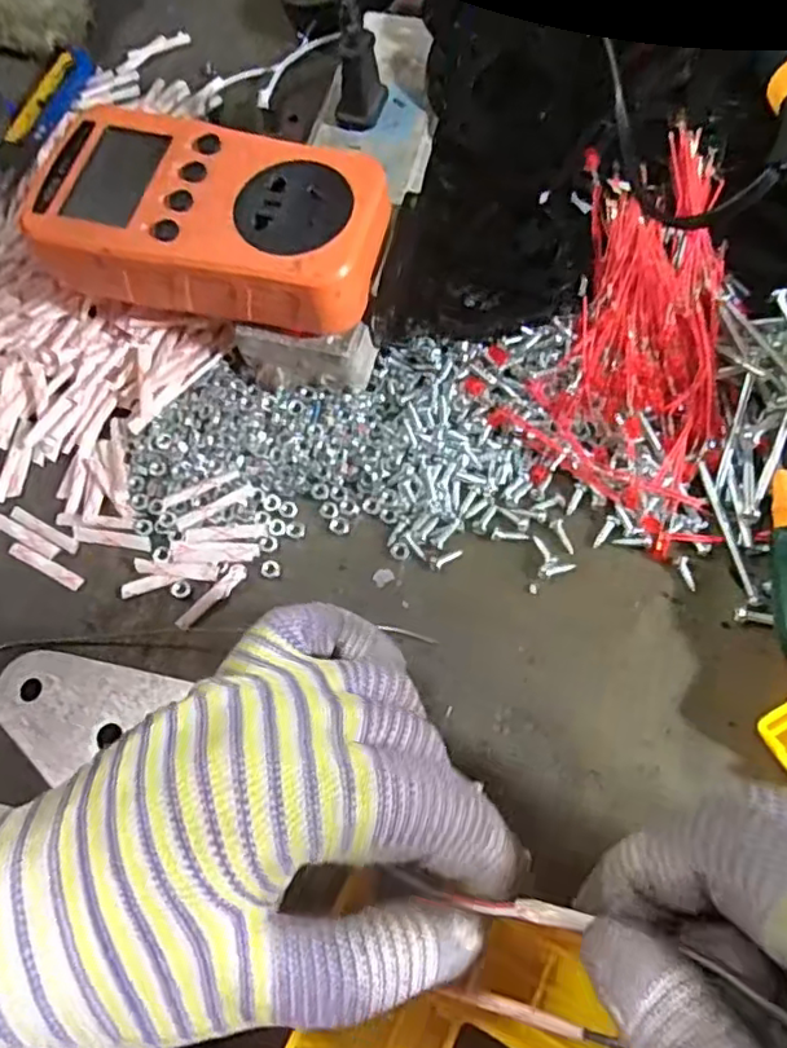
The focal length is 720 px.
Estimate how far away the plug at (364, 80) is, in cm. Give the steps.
Edge pixels: (368, 30), (359, 131)
Actual size ≈ 4.2 cm
Size in the image = sqrt((368 - 359)^2 + (131 - 30)^2) = 101 px
Distance from the camera = focal length * actual size / size in the image = 720 * 4.2 / 101 = 29.9 cm
